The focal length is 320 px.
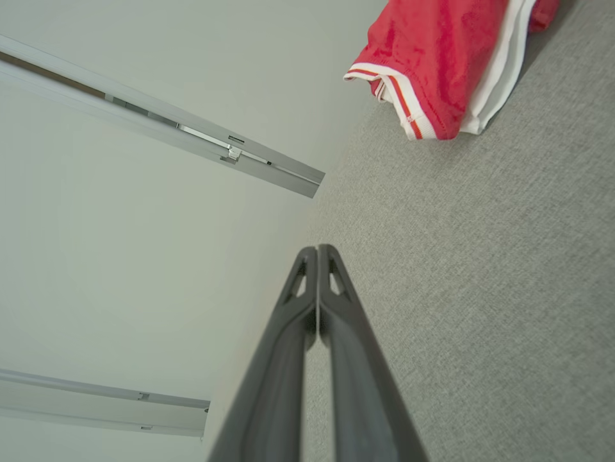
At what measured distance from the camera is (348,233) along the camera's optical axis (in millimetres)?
308

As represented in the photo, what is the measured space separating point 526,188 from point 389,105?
20.1 cm

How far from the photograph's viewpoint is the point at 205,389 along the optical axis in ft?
3.928

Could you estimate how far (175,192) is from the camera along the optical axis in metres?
0.759

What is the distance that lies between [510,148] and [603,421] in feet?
0.442

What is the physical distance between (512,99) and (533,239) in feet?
0.298

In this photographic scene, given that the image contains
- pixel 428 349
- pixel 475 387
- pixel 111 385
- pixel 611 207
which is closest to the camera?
pixel 611 207

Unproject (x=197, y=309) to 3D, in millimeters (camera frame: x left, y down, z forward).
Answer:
(339, 241, 970)

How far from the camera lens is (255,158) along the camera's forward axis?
73.6 centimetres

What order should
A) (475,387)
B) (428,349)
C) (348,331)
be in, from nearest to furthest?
(348,331)
(475,387)
(428,349)

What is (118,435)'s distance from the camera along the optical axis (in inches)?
43.47

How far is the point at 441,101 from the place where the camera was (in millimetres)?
193

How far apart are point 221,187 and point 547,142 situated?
69.4 centimetres

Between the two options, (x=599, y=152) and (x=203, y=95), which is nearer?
(x=599, y=152)

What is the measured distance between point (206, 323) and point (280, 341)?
1.025 metres

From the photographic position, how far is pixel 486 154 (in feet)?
0.628

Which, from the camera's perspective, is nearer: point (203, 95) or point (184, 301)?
point (203, 95)

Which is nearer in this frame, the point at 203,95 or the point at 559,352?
the point at 559,352

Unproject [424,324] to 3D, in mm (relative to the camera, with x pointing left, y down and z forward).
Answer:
(-71, 57, 193)

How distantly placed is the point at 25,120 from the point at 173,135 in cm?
30.0

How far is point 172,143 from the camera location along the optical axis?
2.286 feet

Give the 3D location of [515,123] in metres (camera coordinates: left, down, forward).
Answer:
(-0.120, -0.062, 0.180)

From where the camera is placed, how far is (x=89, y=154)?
0.687m
